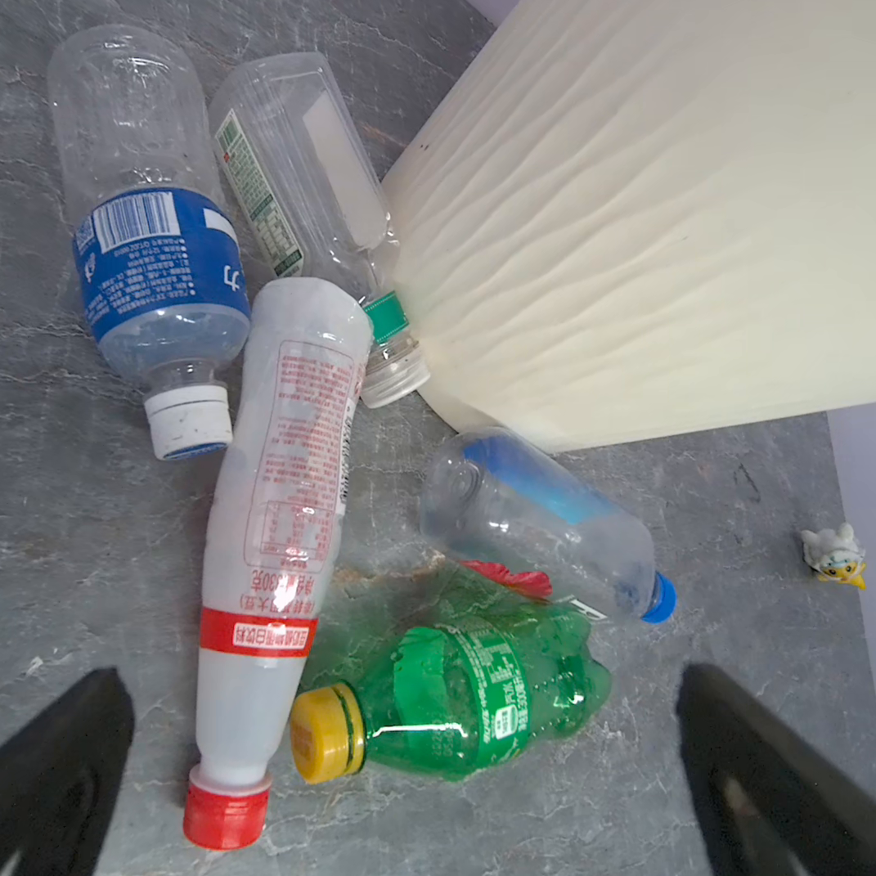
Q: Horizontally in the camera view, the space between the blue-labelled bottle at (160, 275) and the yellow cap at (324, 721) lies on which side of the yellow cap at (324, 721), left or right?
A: left
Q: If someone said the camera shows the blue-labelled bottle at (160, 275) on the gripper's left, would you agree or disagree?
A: agree
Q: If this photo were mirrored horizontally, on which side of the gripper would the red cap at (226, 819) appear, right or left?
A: right
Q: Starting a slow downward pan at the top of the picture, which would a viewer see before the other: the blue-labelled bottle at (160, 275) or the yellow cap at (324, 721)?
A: the blue-labelled bottle
